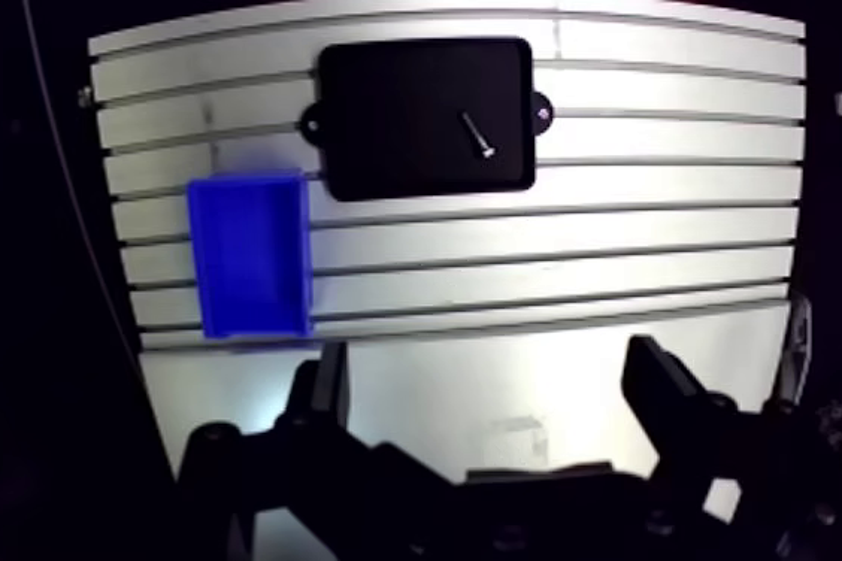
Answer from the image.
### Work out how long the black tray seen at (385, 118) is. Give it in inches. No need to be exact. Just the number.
10

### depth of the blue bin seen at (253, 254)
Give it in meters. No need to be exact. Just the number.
0.57

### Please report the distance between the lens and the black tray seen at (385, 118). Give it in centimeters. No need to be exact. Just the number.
52

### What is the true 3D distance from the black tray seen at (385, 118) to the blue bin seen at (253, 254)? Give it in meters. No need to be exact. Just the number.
0.19

